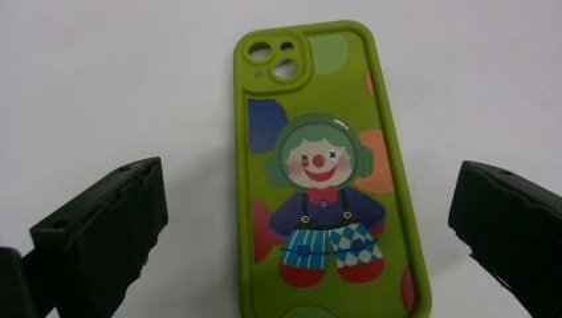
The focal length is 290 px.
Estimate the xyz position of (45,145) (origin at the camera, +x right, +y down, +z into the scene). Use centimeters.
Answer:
(-13.0, -0.8, 15.7)

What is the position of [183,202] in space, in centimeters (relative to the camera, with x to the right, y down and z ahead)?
(-4.8, 2.1, 14.1)

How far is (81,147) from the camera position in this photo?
0.155 m

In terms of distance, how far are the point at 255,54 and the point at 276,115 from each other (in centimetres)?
4.0

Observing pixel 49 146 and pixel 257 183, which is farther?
pixel 49 146

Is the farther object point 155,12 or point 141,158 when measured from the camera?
point 155,12

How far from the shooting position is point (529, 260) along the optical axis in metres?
0.064

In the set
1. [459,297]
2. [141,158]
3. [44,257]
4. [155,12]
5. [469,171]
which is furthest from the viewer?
[155,12]

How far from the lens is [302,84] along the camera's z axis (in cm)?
14.2

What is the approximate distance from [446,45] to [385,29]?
3.4 centimetres

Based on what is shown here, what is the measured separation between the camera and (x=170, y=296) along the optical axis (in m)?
0.127

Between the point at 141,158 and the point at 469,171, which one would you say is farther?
the point at 141,158

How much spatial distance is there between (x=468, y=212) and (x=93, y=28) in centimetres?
22.3

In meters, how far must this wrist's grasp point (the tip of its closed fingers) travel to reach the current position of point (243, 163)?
0.034

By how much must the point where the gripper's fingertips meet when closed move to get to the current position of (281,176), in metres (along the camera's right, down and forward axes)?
(-0.009, 0.000, 0.017)

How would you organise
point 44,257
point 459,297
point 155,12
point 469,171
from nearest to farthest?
point 44,257
point 469,171
point 459,297
point 155,12

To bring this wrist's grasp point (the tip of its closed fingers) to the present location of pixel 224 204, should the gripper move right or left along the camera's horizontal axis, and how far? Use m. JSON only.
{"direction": "left", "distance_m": 0.037}

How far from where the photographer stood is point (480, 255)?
77 millimetres

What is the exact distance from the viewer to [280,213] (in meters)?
0.125

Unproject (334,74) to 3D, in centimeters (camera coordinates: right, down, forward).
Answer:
(2.7, -4.3, 14.5)

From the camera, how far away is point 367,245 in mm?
118

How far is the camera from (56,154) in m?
0.155

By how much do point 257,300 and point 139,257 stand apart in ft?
0.193

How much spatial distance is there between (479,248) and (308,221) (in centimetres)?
6.2

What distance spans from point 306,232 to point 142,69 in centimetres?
13.3

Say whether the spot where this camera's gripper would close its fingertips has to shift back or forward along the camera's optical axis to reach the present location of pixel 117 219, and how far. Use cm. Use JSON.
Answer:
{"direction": "back", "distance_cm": 4.7}

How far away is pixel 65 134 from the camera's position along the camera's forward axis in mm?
158
